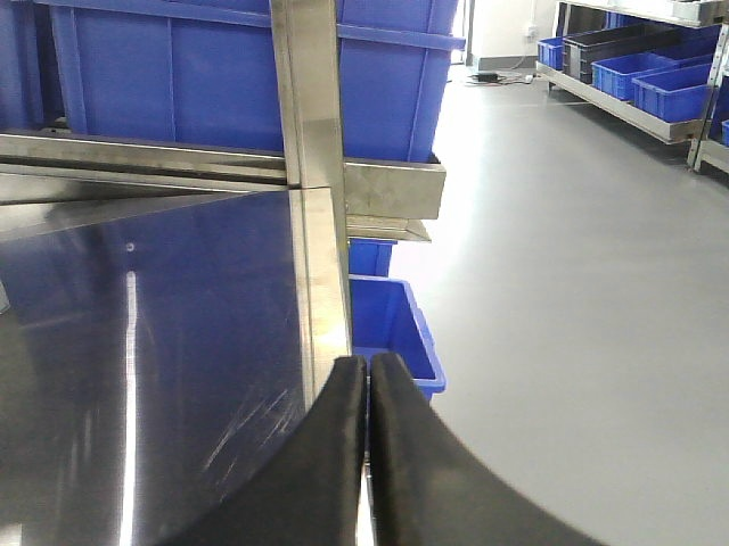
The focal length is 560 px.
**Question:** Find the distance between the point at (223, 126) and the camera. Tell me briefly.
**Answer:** Somewhere near 69.8 centimetres.

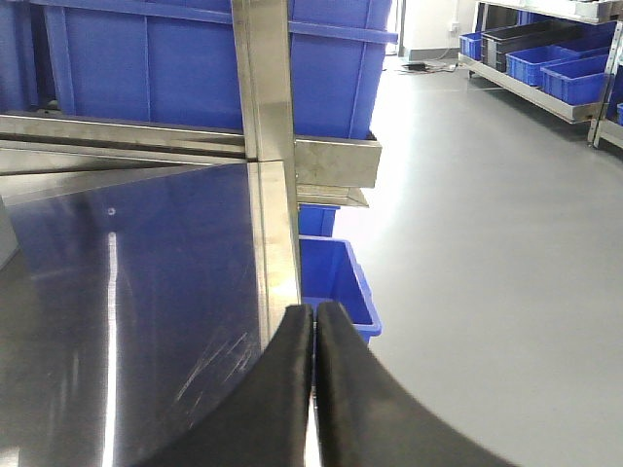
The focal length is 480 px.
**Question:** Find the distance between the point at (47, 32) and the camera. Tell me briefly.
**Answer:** Somewhere near 63.8 centimetres.

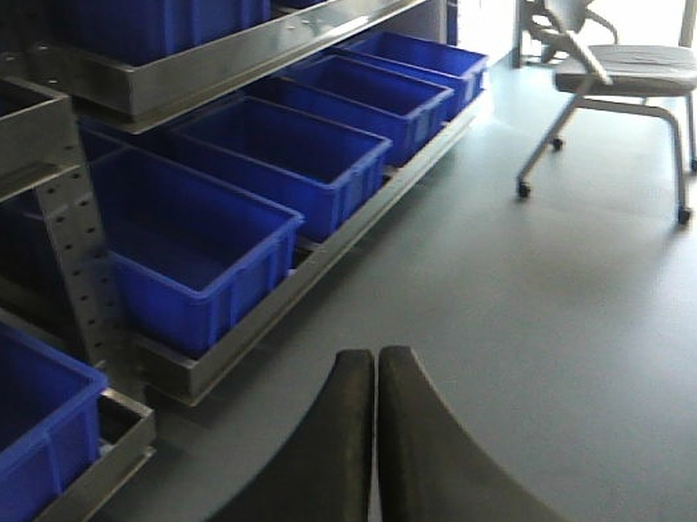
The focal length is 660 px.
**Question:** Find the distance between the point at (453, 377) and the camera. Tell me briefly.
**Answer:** Somewhere near 152.8 centimetres.

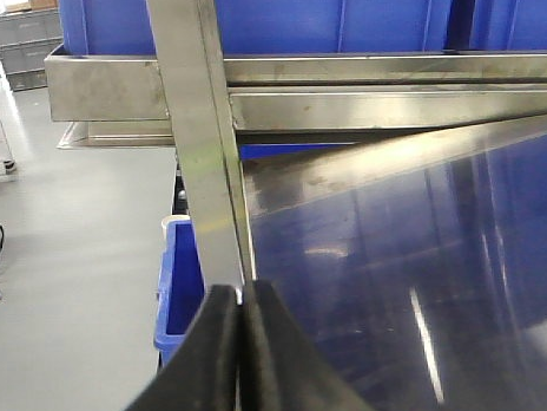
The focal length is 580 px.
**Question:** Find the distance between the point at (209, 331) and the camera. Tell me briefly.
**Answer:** Somewhere near 9.6 centimetres.

